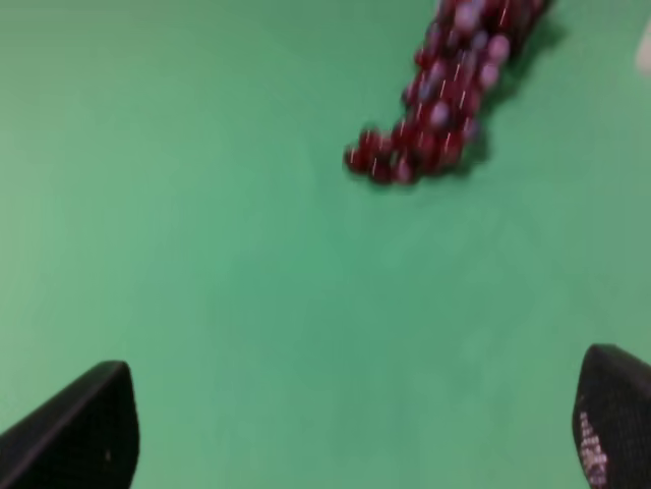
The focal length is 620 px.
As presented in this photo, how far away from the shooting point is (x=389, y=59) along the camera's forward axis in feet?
1.77

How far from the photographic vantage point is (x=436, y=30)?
47.8 cm

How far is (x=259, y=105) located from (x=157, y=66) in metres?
0.11

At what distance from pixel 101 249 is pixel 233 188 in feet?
0.33

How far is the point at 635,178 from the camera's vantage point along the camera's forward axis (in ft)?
1.46

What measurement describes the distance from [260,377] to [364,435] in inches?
2.66

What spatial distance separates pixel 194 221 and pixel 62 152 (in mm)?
130

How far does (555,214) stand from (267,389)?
23.0 centimetres

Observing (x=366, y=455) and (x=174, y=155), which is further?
(x=174, y=155)

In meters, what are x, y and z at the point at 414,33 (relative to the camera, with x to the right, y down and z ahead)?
(0.083, -0.187, 0.561)

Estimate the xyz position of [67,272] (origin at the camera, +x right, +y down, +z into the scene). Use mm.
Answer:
(-166, 20, 408)

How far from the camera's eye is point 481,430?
331mm

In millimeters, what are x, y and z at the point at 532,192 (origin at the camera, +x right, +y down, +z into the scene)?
(149, -35, 440)

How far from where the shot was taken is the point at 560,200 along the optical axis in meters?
0.43

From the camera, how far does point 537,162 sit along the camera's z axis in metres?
0.46

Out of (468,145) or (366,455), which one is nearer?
(366,455)

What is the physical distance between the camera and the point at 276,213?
17.09 inches

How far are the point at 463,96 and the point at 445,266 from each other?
13.2 centimetres

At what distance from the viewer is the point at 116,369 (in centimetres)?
10.1

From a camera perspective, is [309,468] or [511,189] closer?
[309,468]

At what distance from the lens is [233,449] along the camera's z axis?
0.33 meters
